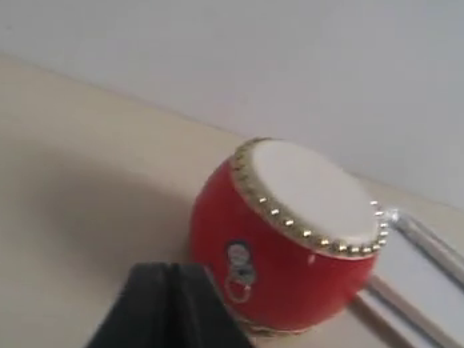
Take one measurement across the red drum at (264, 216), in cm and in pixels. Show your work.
True size ≈ 13.3 cm
Endpoints: (217, 169), (349, 301)
Apparent size = √((349 - 217)² + (301 - 169)²) = 187 px
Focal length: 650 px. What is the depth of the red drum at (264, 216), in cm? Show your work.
Depth = focal length · true size / apparent size = 650 · 13.3 / 187 = 46.2 cm
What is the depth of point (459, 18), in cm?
66.2
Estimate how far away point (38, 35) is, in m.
0.659
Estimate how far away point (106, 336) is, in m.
0.089
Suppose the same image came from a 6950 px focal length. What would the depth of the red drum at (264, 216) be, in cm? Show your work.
Depth = focal length · true size / apparent size = 6950 · 13.3 / 187 = 494.3 cm
